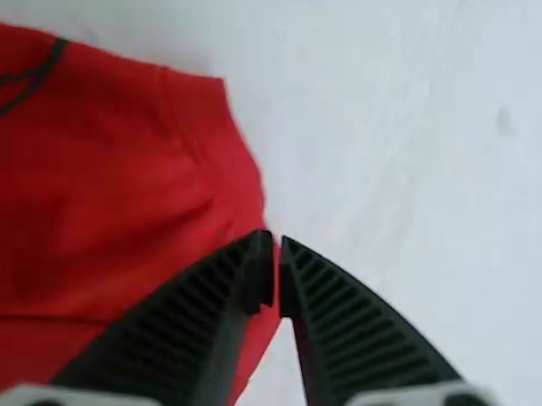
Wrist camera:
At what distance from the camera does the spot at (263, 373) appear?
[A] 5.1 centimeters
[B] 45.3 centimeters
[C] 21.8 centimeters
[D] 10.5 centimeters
[C] 21.8 centimeters
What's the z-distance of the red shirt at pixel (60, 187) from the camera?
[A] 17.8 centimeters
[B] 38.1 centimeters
[A] 17.8 centimeters
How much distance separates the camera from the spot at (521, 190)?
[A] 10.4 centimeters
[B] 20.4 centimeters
[B] 20.4 centimeters
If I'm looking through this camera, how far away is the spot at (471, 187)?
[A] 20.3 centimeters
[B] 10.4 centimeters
[A] 20.3 centimeters
